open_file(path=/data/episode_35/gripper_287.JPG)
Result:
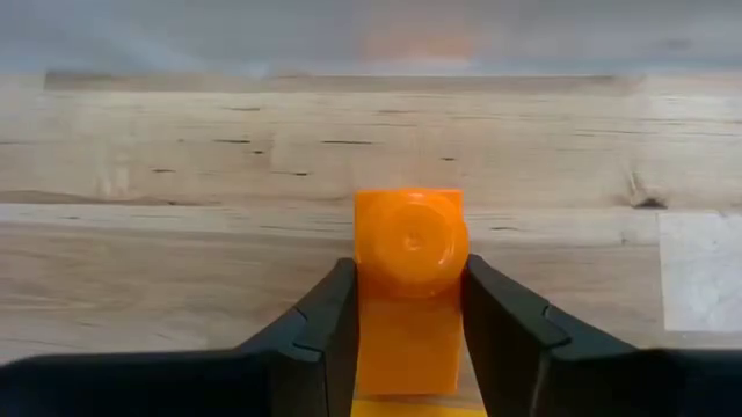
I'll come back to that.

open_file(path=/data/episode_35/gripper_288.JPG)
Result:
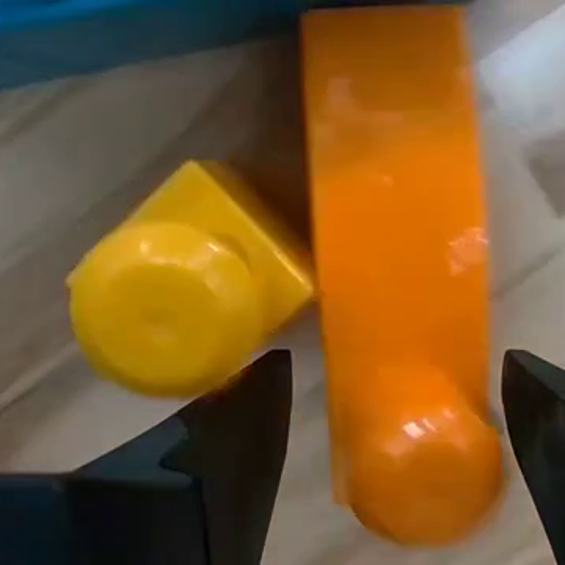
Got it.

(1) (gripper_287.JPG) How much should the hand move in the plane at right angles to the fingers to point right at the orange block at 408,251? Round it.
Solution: Left 0.00 metres, up 0.01 metres
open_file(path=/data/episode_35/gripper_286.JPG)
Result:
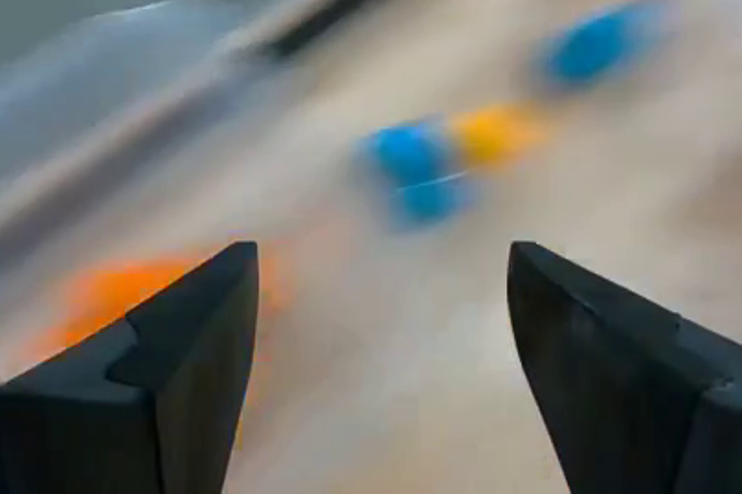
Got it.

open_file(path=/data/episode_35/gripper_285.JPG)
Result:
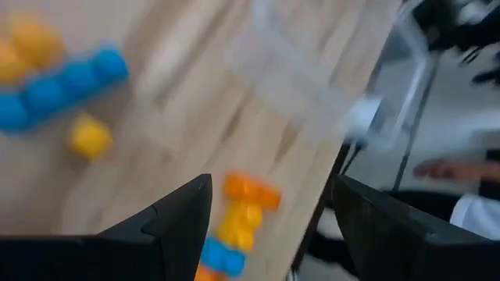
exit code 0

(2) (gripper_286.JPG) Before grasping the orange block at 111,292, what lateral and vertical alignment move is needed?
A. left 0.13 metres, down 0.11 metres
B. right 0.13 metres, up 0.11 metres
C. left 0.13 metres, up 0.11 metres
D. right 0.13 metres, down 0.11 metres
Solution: A
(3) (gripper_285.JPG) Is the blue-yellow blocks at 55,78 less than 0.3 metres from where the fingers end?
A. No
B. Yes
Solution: B
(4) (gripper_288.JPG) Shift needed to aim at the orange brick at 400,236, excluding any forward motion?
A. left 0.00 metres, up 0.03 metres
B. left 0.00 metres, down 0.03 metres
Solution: A
